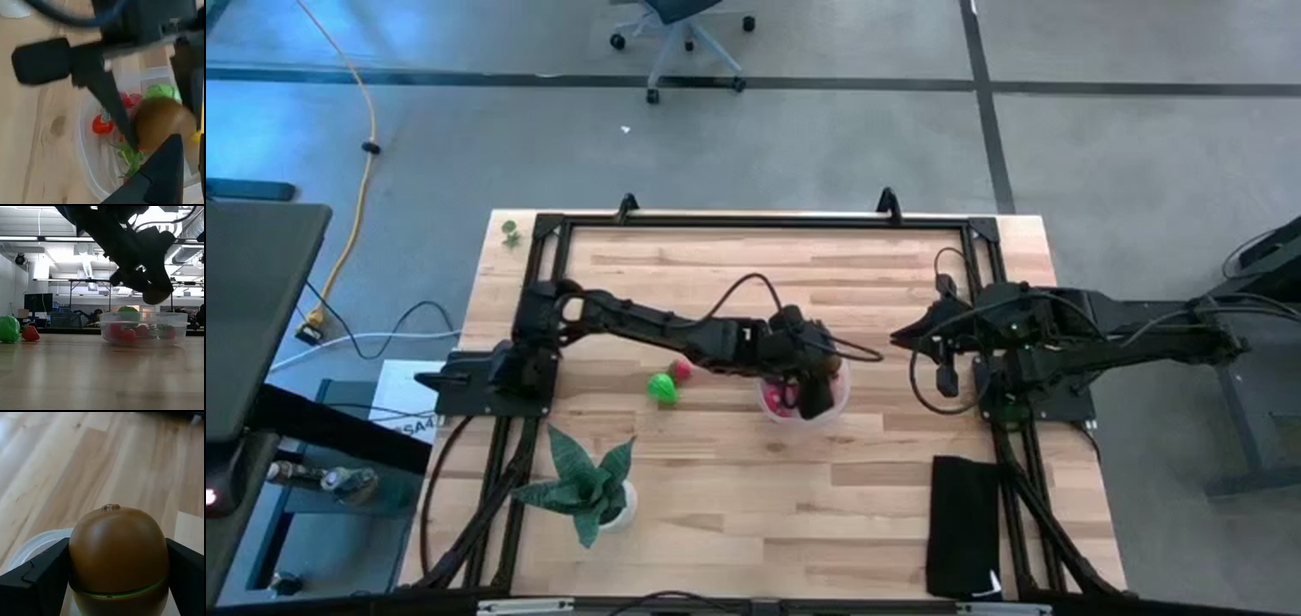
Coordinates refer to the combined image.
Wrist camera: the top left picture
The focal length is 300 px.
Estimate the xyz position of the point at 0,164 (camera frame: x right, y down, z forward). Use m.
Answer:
(-0.119, 0.076, 0.391)

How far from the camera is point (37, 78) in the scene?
209mm

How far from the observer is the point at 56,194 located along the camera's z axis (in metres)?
0.35

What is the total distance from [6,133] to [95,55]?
0.817 ft

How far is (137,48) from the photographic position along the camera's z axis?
0.22 m

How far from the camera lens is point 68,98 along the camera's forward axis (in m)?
0.45

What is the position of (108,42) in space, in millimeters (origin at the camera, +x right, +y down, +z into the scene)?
(6, -46, 228)

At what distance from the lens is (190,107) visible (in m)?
0.25

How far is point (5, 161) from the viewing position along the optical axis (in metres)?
0.39

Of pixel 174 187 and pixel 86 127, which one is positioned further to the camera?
pixel 86 127

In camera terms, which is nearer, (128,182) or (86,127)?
(128,182)

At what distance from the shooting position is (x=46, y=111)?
43.6 centimetres

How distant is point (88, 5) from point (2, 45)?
18.3cm

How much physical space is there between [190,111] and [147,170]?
7.49 inches

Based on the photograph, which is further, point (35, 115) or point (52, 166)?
point (35, 115)

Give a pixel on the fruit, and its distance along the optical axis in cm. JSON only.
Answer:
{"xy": [159, 124], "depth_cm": 24.0}

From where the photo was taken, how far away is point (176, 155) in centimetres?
8.2
